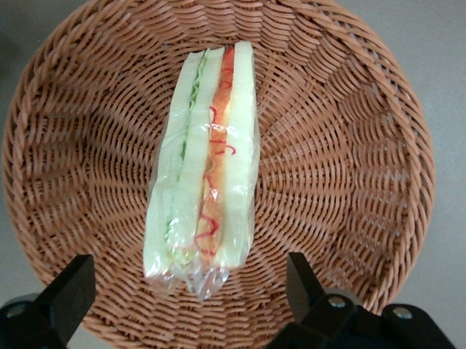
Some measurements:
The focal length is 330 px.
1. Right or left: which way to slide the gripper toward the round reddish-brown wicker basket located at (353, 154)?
right
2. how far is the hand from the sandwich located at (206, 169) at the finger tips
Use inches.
1.7
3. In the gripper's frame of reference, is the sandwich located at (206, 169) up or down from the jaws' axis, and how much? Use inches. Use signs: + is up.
1.6
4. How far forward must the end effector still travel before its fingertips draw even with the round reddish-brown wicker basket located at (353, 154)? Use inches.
3.7
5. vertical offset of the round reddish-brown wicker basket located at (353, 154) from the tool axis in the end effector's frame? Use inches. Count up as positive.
1.3
